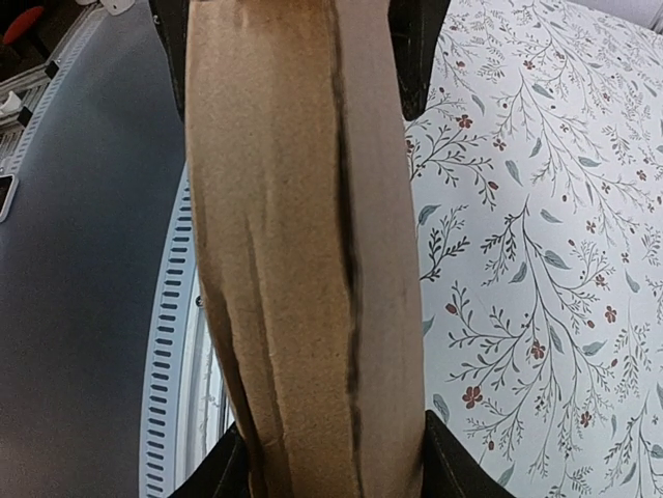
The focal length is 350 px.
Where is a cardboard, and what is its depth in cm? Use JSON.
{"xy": [307, 249], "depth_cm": 6.6}
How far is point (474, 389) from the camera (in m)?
0.263
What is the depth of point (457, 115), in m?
0.355
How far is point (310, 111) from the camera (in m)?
0.063
